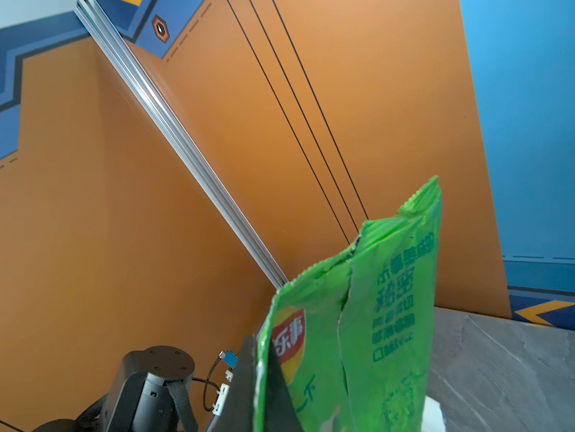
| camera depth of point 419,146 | 420 mm. |
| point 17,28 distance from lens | 418 mm. |
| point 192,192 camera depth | 698 mm. |
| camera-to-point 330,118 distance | 451 mm. |
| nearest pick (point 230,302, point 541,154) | Point 541,154. |
